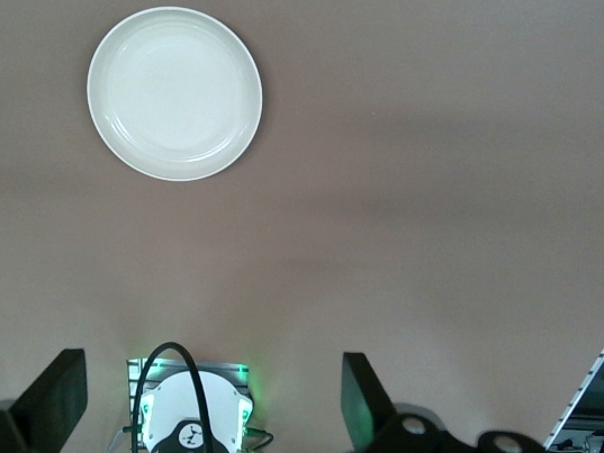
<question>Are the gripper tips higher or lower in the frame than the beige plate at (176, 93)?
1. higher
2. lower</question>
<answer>2</answer>
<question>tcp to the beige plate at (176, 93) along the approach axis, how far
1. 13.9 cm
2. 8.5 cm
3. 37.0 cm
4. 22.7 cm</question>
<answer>3</answer>
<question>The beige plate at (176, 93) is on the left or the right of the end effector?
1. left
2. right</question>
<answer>1</answer>
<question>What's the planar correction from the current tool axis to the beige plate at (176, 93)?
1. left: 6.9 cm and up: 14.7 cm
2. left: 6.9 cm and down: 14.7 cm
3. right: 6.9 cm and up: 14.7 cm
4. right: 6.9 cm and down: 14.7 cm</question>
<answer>1</answer>
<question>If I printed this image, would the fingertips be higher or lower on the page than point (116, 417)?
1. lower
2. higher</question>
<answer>2</answer>
